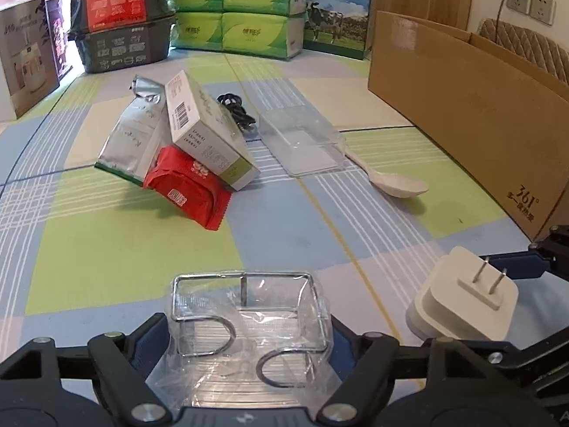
For a two-finger grasp, how wide is the red snack packet?
[A] 0.07m
[B] 0.03m
B
What's your best estimate of how long the red snack packet is?
[A] 0.03m
[B] 0.06m
B
Which one is deeper in the image, the red snack packet or the cardboard box near (x=443, y=81)?
[A] the red snack packet
[B] the cardboard box
B
how far away is the plug adapter near (x=465, y=298) from the white spoon near (x=397, y=185)
[A] 0.07m
[B] 0.04m
[C] 0.13m
C
Which of the two, the white spoon near (x=397, y=185) or the plug adapter near (x=465, y=298), is further from the camera?
[A] the plug adapter
[B] the white spoon
B
What's the 3D distance the red snack packet near (x=176, y=175) to the cardboard box near (x=443, y=81)?
[A] 0.20m
[B] 0.13m
[C] 0.30m
C
